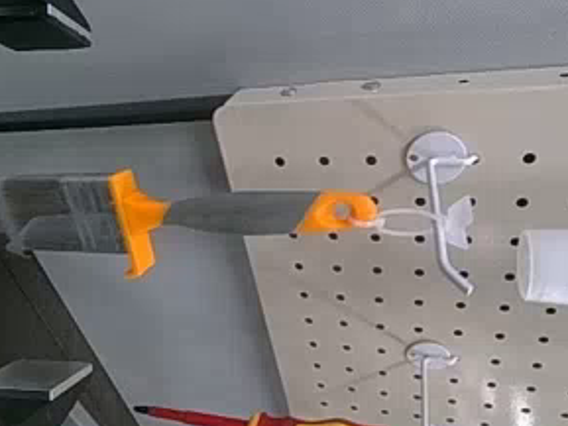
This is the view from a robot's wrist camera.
Is it point (118, 69) or point (331, 57) that's farther from the camera? Point (118, 69)
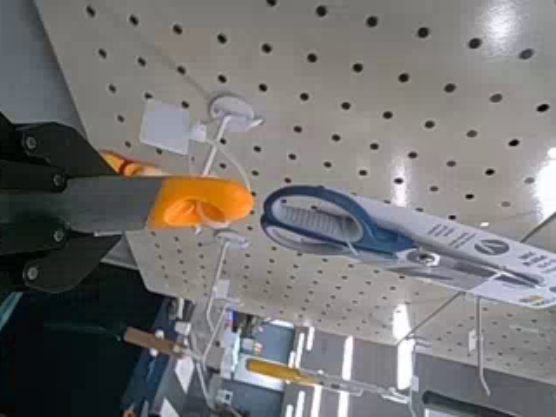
Is it point (127, 108) or point (412, 18) that's farther from the camera? Point (127, 108)
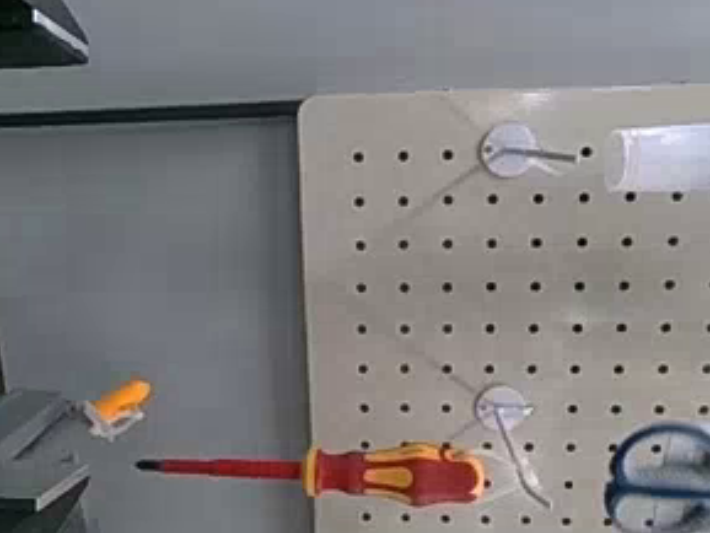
Is it point (264, 266) or point (374, 460) that's farther from the camera? Point (264, 266)
